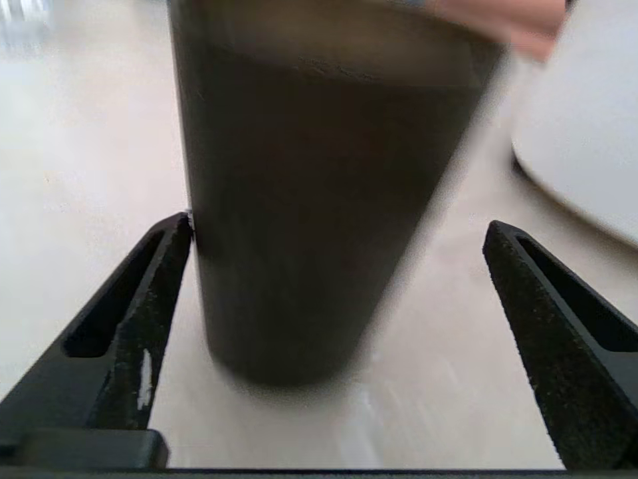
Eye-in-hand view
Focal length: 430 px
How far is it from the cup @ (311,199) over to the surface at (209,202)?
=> 3.2 centimetres
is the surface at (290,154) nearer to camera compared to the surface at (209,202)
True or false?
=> true
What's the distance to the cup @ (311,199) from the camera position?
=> 10.4 centimetres
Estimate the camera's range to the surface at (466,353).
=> 19.2 centimetres
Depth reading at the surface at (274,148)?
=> 9.7 centimetres
